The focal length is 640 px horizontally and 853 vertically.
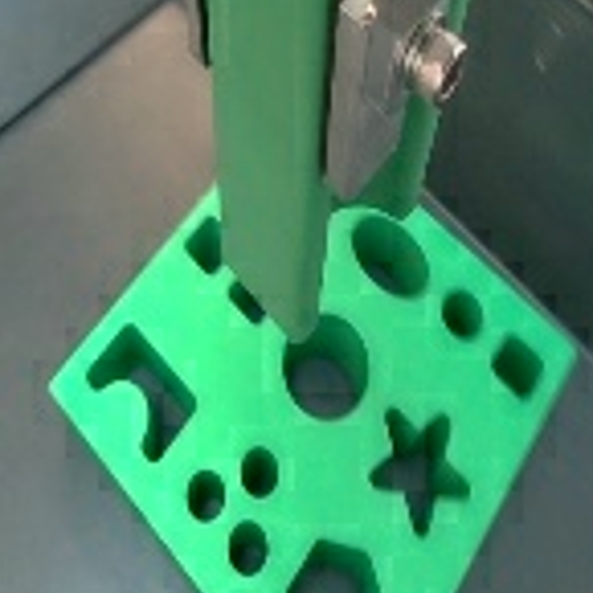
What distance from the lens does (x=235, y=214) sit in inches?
6.72

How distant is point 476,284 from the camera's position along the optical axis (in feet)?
1.370

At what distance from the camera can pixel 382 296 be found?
410 millimetres

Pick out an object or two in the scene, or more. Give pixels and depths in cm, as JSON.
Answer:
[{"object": "green board", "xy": [308, 464], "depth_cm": 37.0}]

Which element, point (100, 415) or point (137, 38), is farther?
point (137, 38)

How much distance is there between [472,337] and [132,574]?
23.9cm

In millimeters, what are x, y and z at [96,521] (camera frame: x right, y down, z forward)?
(-125, 105, 399)

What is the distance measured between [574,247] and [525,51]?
107 mm

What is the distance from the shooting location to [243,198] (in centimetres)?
16.4

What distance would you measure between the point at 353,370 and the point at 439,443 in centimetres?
6.6

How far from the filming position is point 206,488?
37.8 centimetres

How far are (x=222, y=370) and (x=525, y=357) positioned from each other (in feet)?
0.621

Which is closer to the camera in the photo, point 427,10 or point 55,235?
point 427,10

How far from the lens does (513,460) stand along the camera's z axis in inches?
14.95

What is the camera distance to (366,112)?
0.399 feet

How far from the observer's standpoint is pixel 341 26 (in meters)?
0.109

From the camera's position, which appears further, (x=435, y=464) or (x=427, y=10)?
(x=435, y=464)

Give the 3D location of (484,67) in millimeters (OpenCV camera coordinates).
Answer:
(122, -112, 415)
